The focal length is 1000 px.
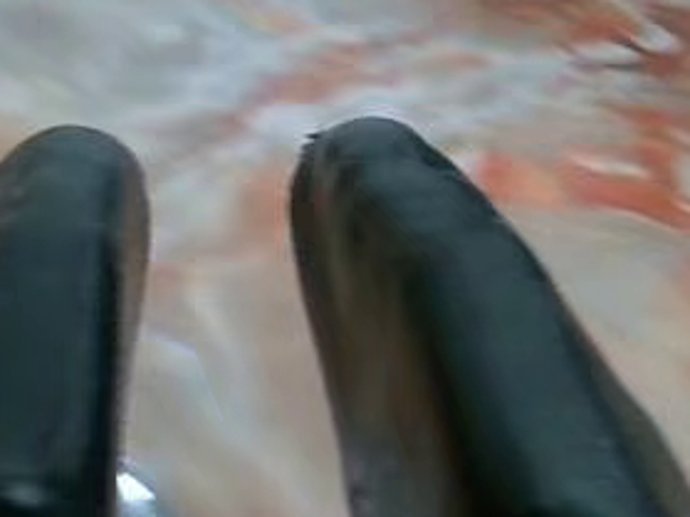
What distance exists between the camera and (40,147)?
0.298 feet

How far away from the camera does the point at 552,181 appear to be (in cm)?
38.8

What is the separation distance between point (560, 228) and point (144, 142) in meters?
0.158

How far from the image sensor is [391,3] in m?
0.537

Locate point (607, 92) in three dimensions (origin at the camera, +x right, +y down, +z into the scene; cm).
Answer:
(11.3, -7.3, 46.2)

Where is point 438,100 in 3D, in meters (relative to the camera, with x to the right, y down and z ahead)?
(0.038, -0.068, 0.440)

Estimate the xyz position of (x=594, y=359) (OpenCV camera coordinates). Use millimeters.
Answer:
(18, 7, 75)

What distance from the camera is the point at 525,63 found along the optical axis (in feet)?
1.582

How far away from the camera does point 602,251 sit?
350 mm

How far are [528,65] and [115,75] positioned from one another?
0.191m

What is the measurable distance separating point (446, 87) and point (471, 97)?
0.50 inches

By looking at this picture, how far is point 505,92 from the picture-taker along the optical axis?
1.487 ft

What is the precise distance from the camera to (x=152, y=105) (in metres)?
0.412

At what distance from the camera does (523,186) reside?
1.252 feet

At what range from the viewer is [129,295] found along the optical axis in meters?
0.080

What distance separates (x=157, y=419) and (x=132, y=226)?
17.7cm
